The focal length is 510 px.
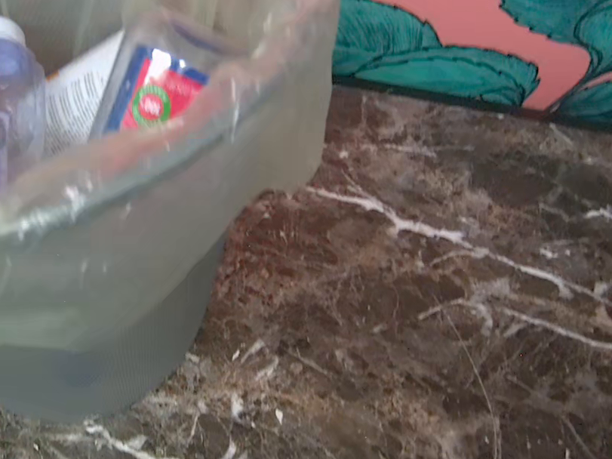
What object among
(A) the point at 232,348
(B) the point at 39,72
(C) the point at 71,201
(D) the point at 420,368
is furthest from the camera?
(D) the point at 420,368

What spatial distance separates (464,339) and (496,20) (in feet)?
0.943

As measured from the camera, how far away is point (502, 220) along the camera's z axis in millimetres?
508

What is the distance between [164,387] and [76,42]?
0.240 m

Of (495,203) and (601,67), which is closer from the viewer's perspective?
(495,203)

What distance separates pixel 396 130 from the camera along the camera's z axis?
0.536 m

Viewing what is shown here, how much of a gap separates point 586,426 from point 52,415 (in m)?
0.372

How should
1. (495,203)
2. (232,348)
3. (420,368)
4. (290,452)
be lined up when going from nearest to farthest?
(290,452) → (232,348) → (420,368) → (495,203)

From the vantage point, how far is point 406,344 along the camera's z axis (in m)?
0.429

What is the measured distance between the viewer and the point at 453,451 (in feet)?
1.307

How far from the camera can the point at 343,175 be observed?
49.6 cm

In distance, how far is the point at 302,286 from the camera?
43.2cm

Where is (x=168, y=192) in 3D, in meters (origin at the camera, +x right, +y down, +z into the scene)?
(-0.035, -0.008, 0.125)

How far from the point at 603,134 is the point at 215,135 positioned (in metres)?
0.542

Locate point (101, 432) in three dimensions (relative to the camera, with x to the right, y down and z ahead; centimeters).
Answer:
(-14.4, 13.5, 33.8)

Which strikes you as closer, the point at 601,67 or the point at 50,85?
the point at 50,85

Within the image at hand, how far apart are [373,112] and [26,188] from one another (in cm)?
46.9

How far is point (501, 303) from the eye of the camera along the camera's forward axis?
46.6cm

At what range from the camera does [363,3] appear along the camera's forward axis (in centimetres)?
53.2

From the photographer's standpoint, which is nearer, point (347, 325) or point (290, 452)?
point (290, 452)

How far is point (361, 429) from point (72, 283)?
0.311m

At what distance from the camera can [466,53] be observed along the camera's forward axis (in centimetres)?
57.3

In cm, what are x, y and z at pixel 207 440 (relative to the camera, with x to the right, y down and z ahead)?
(-7.1, 13.9, 35.6)
